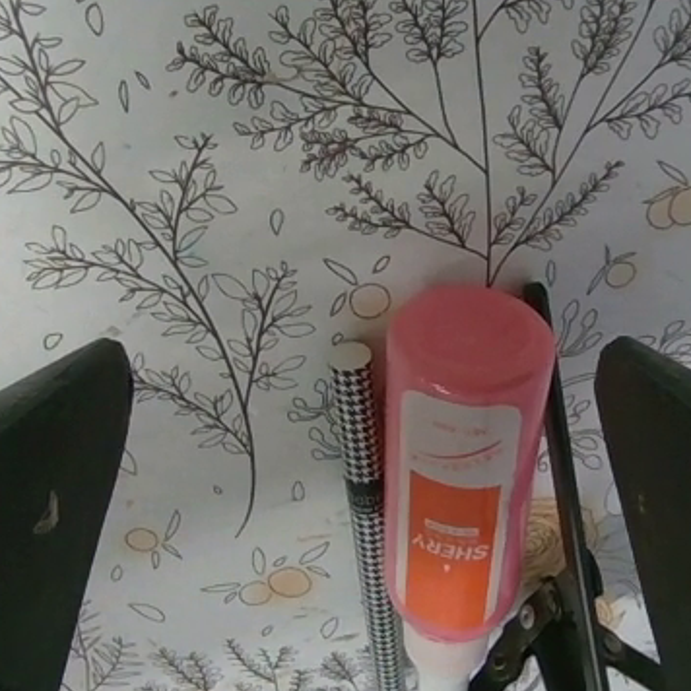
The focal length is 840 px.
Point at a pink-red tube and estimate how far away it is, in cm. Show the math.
Position in the image: (468, 453)
Endpoints: (385, 492), (532, 495)
Size in the image = √((532 - 385)² + (495 - 492)²) = 147 px
Physical size ≈ 3.0 cm
Depth = focal length × physical size / size in the image = 840 × 3.0 / 147 = 17.1 cm
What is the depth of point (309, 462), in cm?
20.2
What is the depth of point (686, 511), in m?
0.107
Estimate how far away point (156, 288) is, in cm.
17.0
